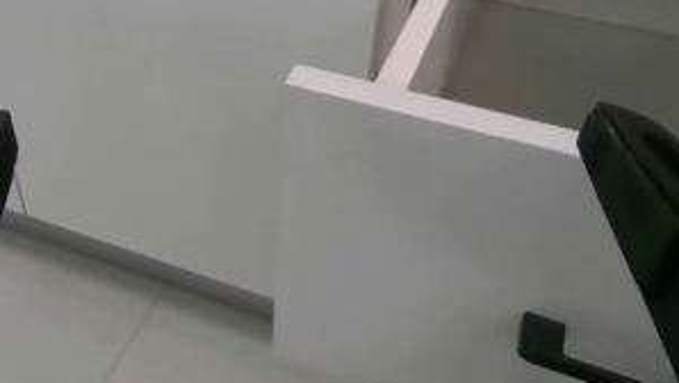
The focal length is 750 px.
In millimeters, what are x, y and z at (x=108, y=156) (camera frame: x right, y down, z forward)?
(-220, -33, 688)

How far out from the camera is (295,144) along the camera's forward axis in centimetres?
34.9

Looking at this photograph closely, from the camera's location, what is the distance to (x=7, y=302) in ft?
2.63

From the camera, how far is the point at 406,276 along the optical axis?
385 mm

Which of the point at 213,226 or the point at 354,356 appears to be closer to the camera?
the point at 354,356

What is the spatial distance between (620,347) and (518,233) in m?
0.08

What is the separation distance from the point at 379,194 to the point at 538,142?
0.253ft

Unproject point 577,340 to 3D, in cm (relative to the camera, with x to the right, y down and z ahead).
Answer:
(11.4, 7.3, 37.9)

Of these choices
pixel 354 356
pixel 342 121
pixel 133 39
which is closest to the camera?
pixel 342 121

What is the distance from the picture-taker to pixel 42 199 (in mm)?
760

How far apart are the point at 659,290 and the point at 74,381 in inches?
29.08

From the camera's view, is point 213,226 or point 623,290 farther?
point 213,226

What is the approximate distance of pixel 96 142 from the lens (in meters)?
0.68

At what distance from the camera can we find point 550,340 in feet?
1.22

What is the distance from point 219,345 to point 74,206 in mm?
214

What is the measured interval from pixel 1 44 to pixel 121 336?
33.3 cm

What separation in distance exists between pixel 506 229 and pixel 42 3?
444 millimetres

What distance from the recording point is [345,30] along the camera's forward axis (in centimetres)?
53.6

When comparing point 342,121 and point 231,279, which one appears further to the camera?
point 231,279

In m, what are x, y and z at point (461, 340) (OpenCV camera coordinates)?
(0.063, 0.079, 0.404)

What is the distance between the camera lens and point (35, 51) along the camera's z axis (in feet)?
2.08

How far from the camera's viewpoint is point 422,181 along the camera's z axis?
1.122 feet

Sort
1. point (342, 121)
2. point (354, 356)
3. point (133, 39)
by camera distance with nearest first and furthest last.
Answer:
point (342, 121) → point (354, 356) → point (133, 39)
